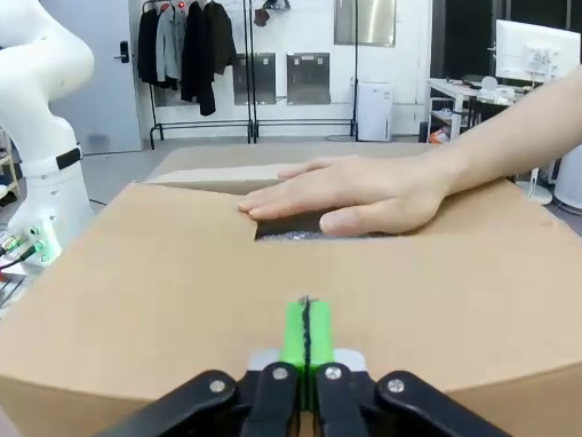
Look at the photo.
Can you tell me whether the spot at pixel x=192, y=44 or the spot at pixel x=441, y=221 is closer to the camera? The spot at pixel x=441, y=221
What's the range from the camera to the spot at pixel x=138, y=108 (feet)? 12.1 ft
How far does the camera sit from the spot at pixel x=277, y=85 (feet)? 12.5 ft
